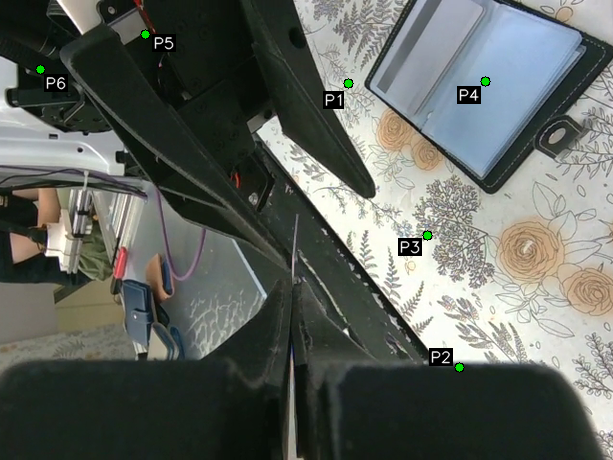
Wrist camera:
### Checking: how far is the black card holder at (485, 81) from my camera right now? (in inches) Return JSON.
{"value_in": 11.2}

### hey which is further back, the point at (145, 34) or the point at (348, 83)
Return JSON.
{"value": "point at (348, 83)"}

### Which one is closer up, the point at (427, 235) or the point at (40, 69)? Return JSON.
{"value": "point at (40, 69)"}

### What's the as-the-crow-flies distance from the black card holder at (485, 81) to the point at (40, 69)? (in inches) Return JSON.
{"value_in": 11.3}

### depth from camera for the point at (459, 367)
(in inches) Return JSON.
{"value_in": 1.3}

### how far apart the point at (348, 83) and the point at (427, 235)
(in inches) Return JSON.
{"value_in": 6.6}

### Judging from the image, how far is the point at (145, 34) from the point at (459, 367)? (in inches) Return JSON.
{"value_in": 7.5}

